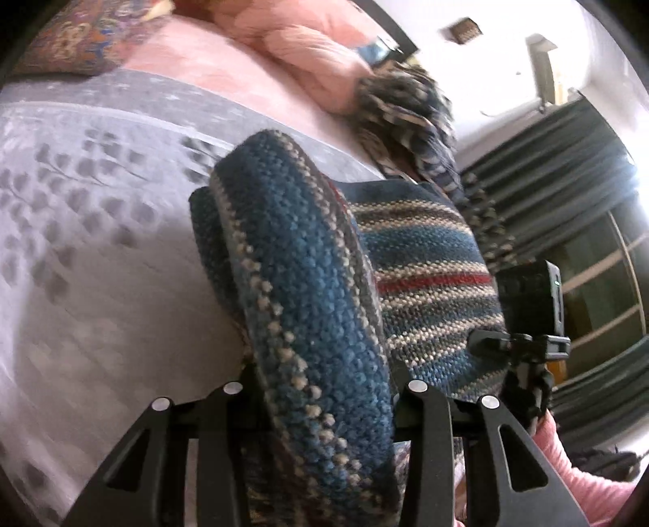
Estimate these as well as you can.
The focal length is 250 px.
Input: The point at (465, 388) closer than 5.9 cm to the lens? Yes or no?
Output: No.
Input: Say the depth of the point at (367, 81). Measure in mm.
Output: 551 mm.
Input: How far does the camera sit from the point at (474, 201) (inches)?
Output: 87.6 in.
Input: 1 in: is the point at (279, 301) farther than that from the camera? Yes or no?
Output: Yes.
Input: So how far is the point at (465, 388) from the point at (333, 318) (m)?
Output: 0.134 m.
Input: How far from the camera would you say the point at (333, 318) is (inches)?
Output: 2.7 in.
